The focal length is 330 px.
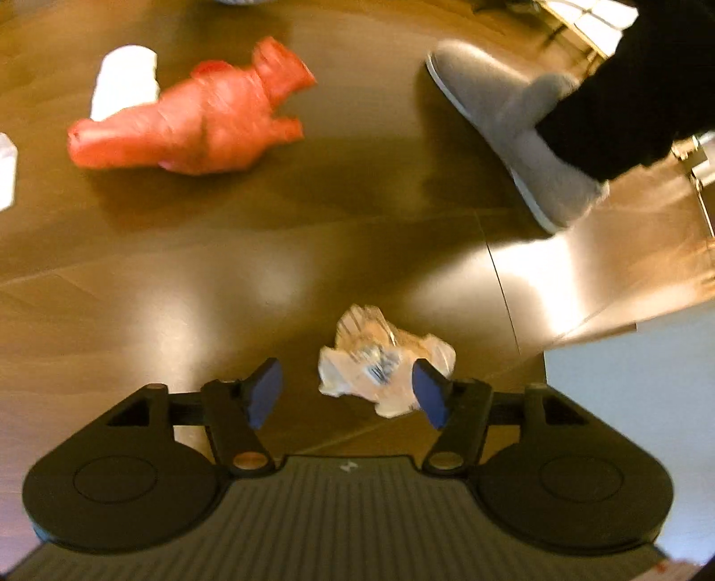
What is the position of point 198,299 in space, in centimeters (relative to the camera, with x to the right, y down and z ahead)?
(-8.8, 0.5, 17.7)

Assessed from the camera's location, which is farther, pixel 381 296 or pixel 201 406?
pixel 381 296

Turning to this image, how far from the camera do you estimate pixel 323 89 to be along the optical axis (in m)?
0.25

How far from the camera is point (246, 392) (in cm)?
9.5

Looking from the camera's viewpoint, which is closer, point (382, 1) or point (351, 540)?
point (351, 540)

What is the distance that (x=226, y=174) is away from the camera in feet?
0.65

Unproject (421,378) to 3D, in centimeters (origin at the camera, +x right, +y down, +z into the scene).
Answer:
(2.5, 3.2, 11.8)

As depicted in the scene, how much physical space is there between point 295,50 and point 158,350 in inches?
10.72

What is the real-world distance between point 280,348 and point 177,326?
62mm

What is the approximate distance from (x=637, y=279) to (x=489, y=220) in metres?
0.35

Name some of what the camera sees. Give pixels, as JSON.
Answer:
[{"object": "crumpled clear wrapper", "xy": [384, 364]}]

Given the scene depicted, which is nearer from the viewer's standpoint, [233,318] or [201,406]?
[201,406]

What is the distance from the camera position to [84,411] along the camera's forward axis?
139 mm

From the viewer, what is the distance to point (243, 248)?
0.635ft

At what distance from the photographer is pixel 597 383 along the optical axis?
0.658ft

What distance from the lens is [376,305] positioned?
0.21m

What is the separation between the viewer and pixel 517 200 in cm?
29.9

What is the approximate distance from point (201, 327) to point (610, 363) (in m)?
0.28
